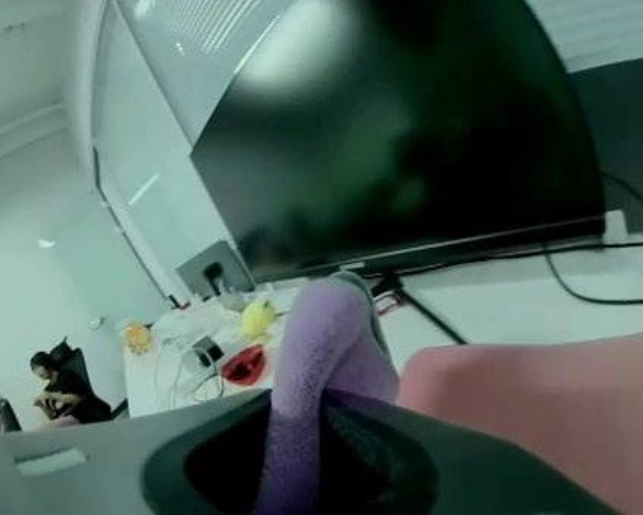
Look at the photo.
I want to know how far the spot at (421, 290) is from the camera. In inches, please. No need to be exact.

16 inches

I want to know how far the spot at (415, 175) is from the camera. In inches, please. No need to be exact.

10 inches

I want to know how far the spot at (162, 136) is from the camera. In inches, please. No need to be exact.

30 inches

